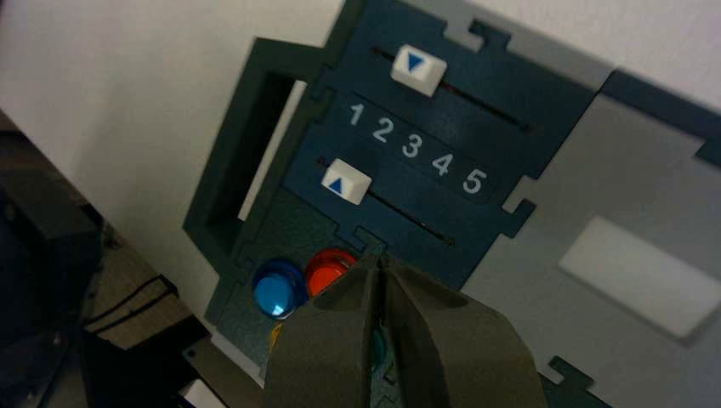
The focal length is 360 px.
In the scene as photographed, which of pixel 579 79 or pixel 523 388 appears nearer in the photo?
pixel 523 388

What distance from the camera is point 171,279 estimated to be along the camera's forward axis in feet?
1.120

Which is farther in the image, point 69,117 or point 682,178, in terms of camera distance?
point 69,117

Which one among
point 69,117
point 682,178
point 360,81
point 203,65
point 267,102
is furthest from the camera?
point 69,117

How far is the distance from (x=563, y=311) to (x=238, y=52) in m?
0.279

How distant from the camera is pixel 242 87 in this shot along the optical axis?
0.186m

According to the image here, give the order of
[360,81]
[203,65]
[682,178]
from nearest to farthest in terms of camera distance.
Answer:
[682,178]
[360,81]
[203,65]

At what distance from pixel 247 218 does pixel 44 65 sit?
0.357 meters

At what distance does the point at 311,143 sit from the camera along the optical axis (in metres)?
0.175

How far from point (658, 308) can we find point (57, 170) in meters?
0.536

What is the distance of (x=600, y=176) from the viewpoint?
135mm

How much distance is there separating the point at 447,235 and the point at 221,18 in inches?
10.04

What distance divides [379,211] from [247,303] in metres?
0.095

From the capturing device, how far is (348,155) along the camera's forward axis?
169 millimetres

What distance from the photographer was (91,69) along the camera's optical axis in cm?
35.0

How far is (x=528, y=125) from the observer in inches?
5.56

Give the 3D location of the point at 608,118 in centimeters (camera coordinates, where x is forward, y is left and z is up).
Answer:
(13.2, -9.2, 3.1)

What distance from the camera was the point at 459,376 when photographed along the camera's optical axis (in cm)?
6.9

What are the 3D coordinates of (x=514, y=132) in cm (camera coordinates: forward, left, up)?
(14.3, -6.2, 2.8)

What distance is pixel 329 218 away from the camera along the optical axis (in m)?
0.177

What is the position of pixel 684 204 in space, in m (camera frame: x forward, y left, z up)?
(0.128, -0.116, -0.001)

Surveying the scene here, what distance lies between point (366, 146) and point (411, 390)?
0.102m

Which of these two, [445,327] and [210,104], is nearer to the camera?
[445,327]
